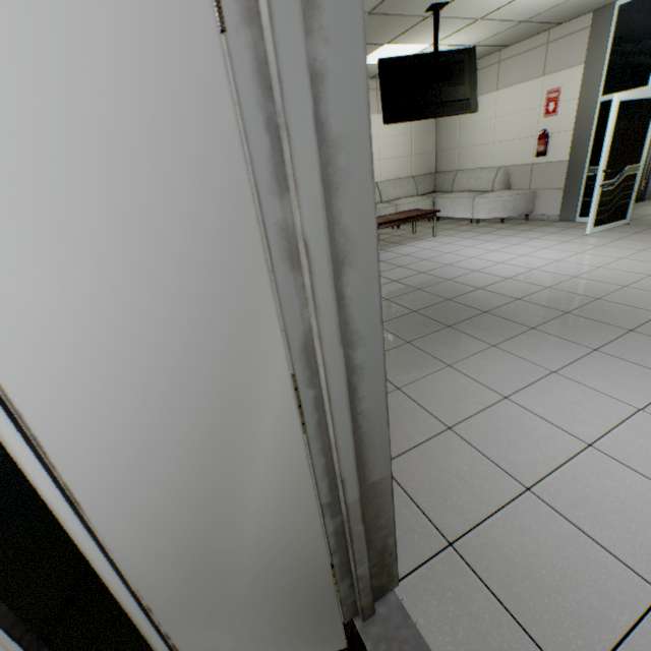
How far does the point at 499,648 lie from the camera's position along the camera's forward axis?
1.09 metres

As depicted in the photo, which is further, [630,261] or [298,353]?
[630,261]

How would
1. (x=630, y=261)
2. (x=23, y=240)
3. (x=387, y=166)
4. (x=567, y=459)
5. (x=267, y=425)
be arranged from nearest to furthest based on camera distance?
(x=23, y=240) → (x=267, y=425) → (x=567, y=459) → (x=630, y=261) → (x=387, y=166)

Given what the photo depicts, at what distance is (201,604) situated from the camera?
2.91 feet

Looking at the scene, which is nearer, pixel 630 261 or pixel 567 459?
pixel 567 459

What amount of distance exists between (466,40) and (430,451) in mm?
7233

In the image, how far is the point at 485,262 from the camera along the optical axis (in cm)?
481

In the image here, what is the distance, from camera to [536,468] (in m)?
1.67

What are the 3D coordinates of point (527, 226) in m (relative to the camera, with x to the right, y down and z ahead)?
(4.09, -2.01, 6.59)

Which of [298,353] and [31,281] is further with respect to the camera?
[298,353]

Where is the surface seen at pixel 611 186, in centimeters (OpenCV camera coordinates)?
(465, -225, 528)

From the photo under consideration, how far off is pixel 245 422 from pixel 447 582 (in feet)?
3.91

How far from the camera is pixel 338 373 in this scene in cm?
75

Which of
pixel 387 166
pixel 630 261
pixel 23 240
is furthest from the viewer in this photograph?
pixel 387 166

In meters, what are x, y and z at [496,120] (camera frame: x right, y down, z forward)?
(3.78, -4.52, 7.18)

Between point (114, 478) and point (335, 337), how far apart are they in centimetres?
54

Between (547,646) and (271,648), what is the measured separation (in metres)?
0.91

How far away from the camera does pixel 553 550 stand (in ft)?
4.36

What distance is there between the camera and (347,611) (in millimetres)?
1183

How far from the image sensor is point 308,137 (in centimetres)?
55

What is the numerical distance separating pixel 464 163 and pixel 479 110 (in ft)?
3.70

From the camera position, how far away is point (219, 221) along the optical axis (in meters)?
0.52

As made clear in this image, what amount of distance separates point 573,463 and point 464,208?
23.1 ft
